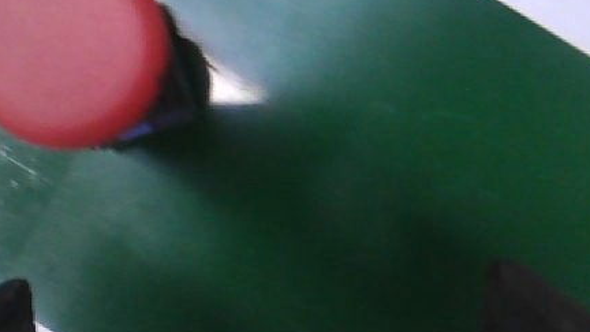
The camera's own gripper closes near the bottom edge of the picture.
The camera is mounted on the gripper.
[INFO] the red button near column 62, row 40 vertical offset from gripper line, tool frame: up: 0.051 meters
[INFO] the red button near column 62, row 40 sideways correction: left: 0.029 meters
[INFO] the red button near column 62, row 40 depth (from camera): 0.095 meters
